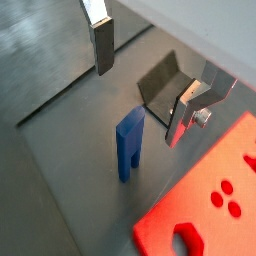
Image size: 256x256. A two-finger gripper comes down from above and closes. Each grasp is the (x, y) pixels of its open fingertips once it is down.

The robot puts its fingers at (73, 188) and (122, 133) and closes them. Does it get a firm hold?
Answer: No

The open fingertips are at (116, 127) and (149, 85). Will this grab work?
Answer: No

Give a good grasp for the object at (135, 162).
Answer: [[109, 167], [149, 116]]

